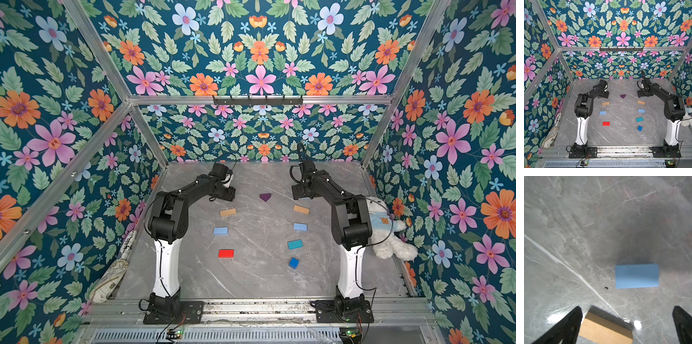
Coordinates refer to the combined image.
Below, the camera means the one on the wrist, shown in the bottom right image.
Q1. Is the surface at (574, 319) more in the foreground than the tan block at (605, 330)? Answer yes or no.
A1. yes

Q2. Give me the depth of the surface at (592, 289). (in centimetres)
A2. 14.8

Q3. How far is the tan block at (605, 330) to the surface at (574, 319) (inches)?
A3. 2.8

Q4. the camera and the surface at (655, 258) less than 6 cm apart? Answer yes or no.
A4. no

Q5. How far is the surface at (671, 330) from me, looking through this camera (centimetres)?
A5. 14.0

